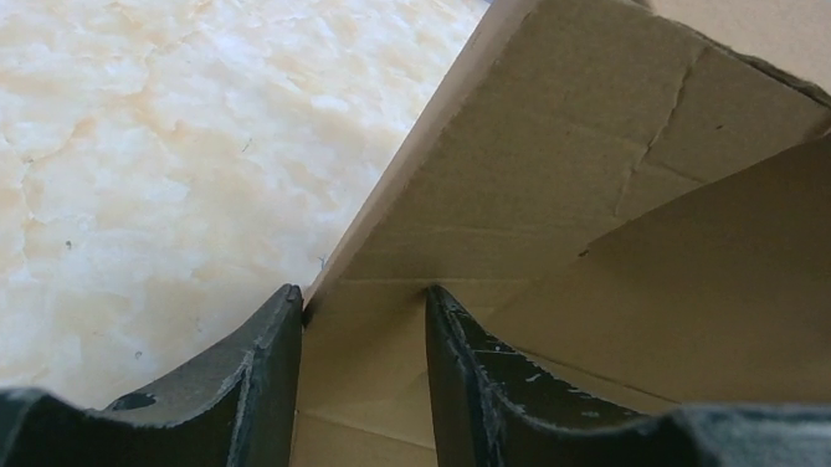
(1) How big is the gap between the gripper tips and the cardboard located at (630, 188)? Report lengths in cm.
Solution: 7 cm.
